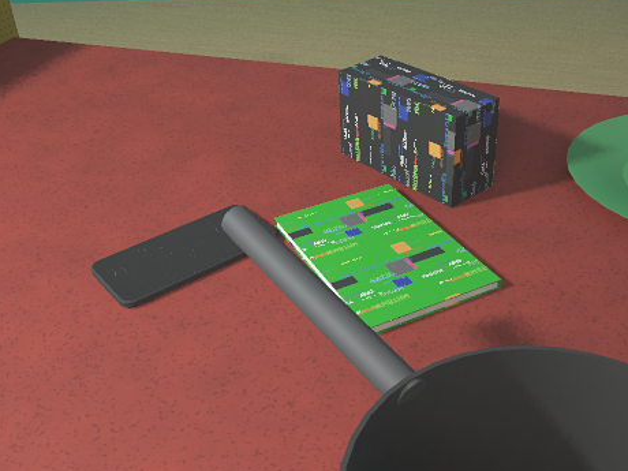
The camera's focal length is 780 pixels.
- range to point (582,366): 42 cm.
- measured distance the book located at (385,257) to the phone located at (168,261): 19 cm.
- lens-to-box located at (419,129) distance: 75 cm.
